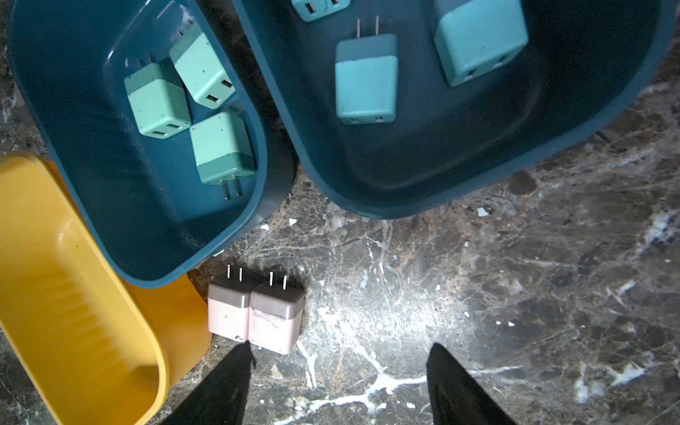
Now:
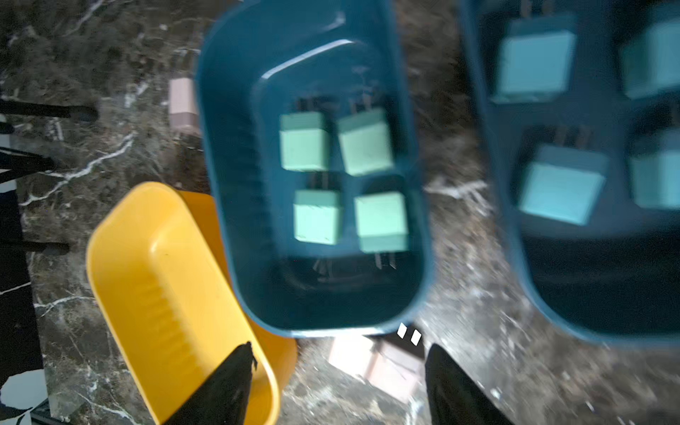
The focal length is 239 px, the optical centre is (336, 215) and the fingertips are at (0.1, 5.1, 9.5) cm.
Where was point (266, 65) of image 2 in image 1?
[105, 40]
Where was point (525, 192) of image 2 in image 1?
[337, 97]
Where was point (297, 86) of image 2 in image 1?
[139, 50]
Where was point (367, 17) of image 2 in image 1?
out of view
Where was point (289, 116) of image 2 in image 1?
[130, 78]
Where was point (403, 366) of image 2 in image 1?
[272, 314]
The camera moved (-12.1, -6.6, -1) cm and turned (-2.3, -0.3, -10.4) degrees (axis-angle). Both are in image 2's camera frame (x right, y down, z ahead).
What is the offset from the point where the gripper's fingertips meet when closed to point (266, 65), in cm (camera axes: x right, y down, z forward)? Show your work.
Same point in image 1: (105, 40)
Lens distortion: small
Corrected for the turn = (105, 40) rotated by (2.3, 0.3, 10.4) degrees = (137, -15)
Parallax in x = 137 - 266 = -129 px
Pixels from centre = 137 - 336 = -199 px
Depth = (focal length · move right - pixels from centre · move ahead) / parallax = (239 · (-12.1) - (-199) · (-1)) / (-129) = (-2891.9 - 199) / (-129) = -3090.9 / (-129) = 24.0 cm
Right of the camera ≈ -7.0 cm
Down from the camera ≈ -14.1 cm
From the fingertips = (right, down, depth) - fingertips = (-7.0, -14.1, 24.0) - (0.1, 5.1, 9.5) = (-7.1, -19.2, 14.5) cm
If I closed now, would that point be between the fingertips? no
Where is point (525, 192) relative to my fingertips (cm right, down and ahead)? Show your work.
Same point in image 1: (337, 97)
Lens distortion: small
Corrected for the turn = (337, 97) rotated by (2.3, 0.3, 10.4) degrees = (361, 87)
Parallax in x = 361 - 525 = -164 px
Pixels from centre = 361 - 336 = 25 px
Depth = (focal length · move right - pixels from centre · move ahead) / parallax = (239 · (-12.1) - 25 · (-1)) / (-164) = (-2891.9 - (-25)) / (-164) = -2866.9 / (-164) = 17.5 cm
Right of the camera = (x - centre x) · depth / focal length = (525 - 336) · 17.5 / 239 = 13.8 cm
Down from the camera = (y - centre y) · depth / focal length = (192 - 215) · 17.5 / 239 = -1.7 cm
From the fingertips = (right, down, depth) - fingertips = (13.8, -1.7, 17.5) - (0.1, 5.1, 9.5) = (13.7, -6.8, 8.0) cm
If I closed now, would that point be between the fingertips? no
